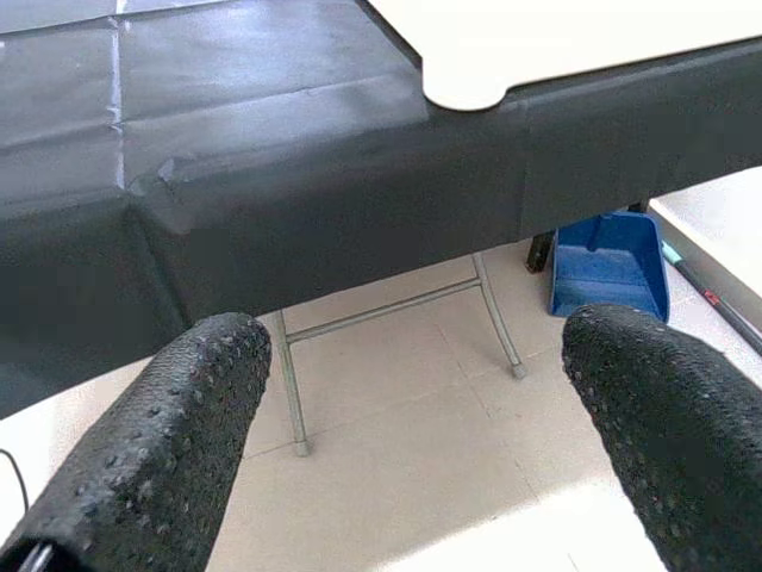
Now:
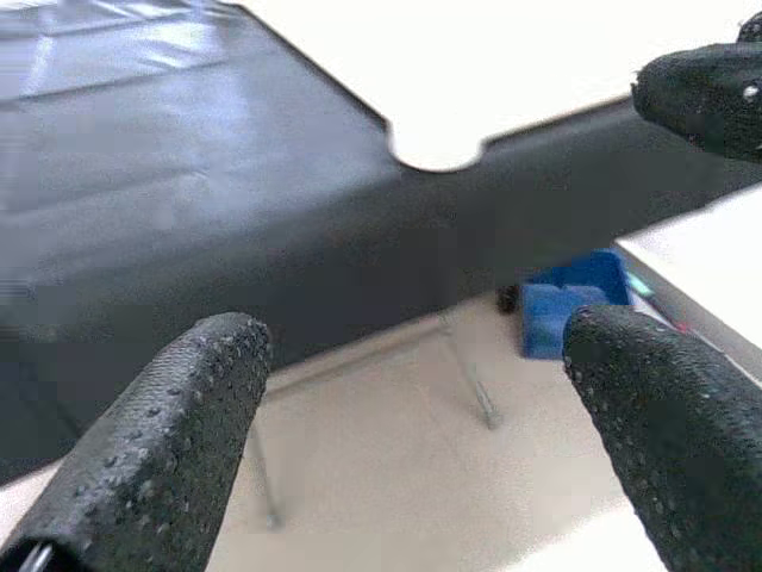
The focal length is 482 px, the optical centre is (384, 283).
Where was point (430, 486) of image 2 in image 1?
[454, 427]
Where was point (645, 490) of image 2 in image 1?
on the gripper
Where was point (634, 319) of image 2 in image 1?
on the gripper
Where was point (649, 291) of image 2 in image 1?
[682, 260]
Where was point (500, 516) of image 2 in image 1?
[519, 459]
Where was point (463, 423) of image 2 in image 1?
[489, 372]
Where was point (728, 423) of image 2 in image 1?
on the gripper
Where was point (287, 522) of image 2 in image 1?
[318, 449]
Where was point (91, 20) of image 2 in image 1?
out of view
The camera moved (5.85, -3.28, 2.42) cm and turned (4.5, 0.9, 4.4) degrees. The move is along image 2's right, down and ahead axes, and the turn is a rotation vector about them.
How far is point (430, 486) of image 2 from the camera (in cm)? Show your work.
Same point in image 1: (454, 427)
Lens distortion: small
Corrected for the turn = (454, 427) rotated by (-4.5, -0.9, -4.4) degrees = (461, 463)
Parallax in x = 461 − 430 = 31 px
Pixels from centre = 461 − 384 = 77 px
Depth = (focal length × move right − pixels from centre × move ahead) / parallax = (482 × 5.85 − 77 × 2.42) / 31 = (2819.7 − 186.34) / 31 = 2633.36 / 31 = 84.9 cm
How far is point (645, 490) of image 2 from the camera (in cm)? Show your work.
Same point in image 1: it moves with the camera, so can't triangulate
Estimated depth ≈ 7.4 cm
